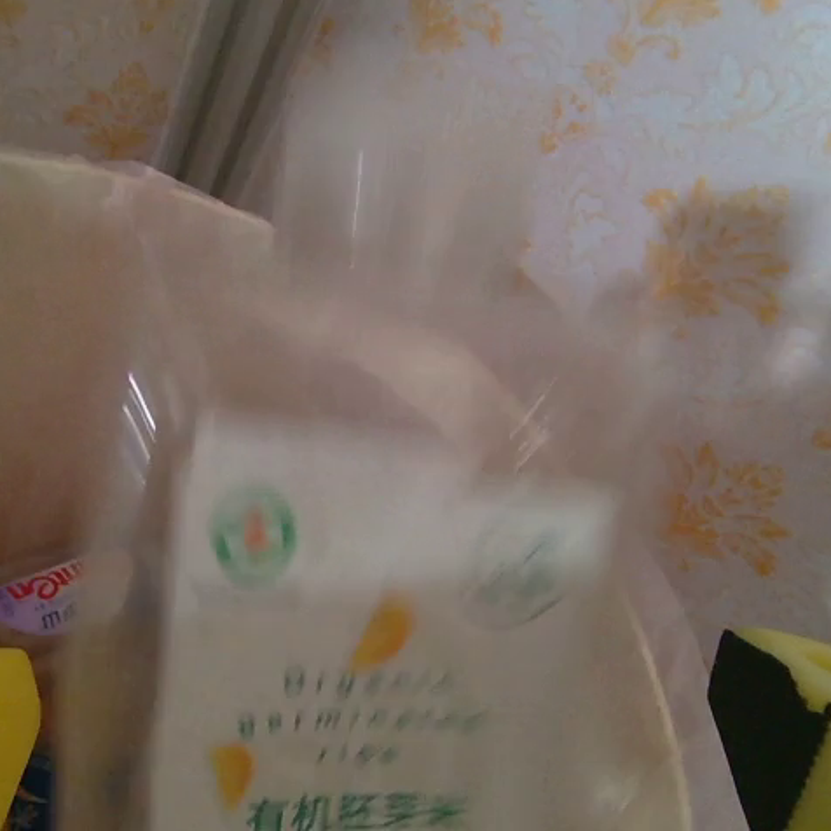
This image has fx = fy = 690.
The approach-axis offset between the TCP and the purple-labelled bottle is 13.1 centimetres.
